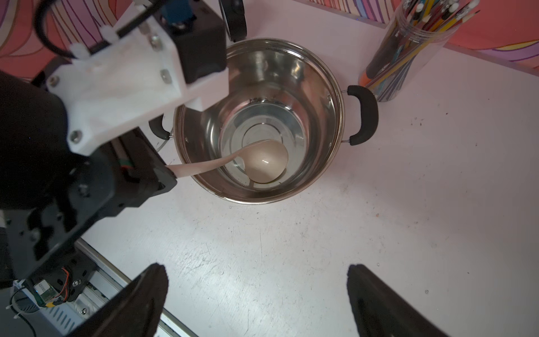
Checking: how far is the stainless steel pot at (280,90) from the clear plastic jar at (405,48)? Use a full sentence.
The straight-line distance between the stainless steel pot at (280,90) and the clear plastic jar at (405,48) is 20.9 cm.
